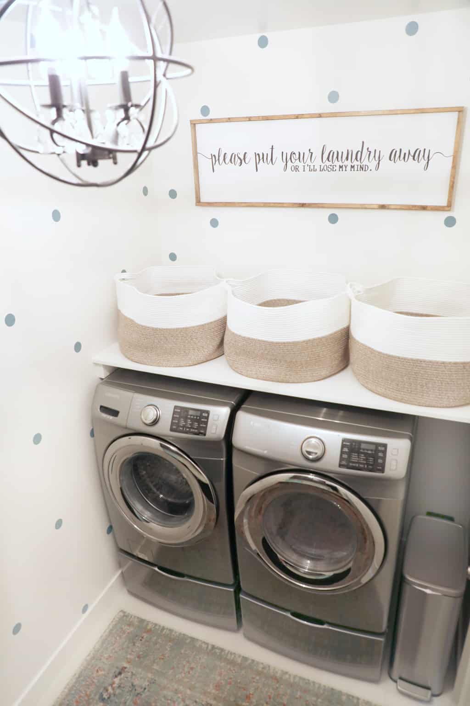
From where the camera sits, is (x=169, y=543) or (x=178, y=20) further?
(x=169, y=543)

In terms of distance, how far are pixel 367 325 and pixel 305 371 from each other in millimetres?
236

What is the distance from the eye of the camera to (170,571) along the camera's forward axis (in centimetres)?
186

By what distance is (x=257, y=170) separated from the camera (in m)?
1.74

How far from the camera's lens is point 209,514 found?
1.58m

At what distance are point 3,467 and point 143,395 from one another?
468mm

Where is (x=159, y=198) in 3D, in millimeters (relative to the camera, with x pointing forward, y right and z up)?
(1947, -311, 634)

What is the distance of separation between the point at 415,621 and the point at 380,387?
78 centimetres

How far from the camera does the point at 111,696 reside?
1636 mm

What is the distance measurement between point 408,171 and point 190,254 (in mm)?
886

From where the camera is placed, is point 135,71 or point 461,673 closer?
point 461,673

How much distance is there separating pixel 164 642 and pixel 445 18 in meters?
2.31

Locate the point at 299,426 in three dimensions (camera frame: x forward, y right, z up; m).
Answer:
(1.41, 0.19, -0.22)

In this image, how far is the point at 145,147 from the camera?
1.96 ft

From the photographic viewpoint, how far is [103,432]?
5.46ft

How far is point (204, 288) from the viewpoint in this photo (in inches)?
75.6

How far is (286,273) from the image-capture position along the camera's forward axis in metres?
1.78

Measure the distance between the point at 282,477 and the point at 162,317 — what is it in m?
0.63

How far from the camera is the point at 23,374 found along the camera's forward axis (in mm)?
1395

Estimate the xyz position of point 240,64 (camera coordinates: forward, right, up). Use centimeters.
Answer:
(165, 2, 100)

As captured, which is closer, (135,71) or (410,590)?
(410,590)
